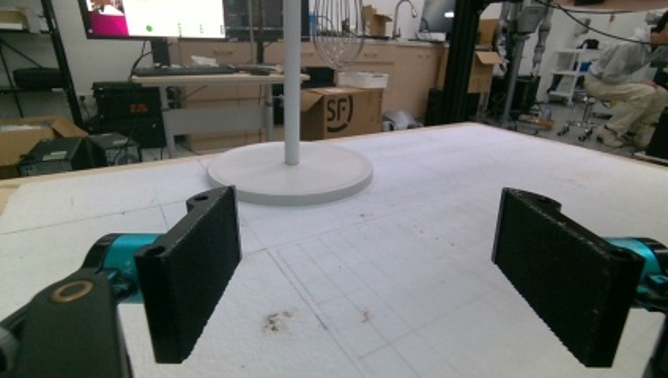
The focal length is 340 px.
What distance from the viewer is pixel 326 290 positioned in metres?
0.239

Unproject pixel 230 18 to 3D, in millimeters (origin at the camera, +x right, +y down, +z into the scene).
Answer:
(-550, -909, 1808)

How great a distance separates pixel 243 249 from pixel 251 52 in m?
2.132

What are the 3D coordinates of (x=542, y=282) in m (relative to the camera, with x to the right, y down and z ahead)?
(0.048, 0.022, 0.079)

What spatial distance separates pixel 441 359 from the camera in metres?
0.189

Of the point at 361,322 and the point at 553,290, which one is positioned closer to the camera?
the point at 553,290

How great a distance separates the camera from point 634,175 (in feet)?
1.591

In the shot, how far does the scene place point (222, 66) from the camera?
6.012ft

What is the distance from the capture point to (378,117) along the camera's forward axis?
2.224 meters

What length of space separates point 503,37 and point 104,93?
344.4 centimetres

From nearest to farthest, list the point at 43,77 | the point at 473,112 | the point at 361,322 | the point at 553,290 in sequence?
the point at 553,290, the point at 361,322, the point at 43,77, the point at 473,112

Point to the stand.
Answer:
(292, 169)

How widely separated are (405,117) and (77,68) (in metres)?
2.630

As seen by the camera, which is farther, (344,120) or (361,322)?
(344,120)

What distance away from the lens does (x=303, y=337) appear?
0.658 feet

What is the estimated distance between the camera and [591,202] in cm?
39.2

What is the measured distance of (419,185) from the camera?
424 millimetres

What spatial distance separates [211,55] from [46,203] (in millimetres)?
1960
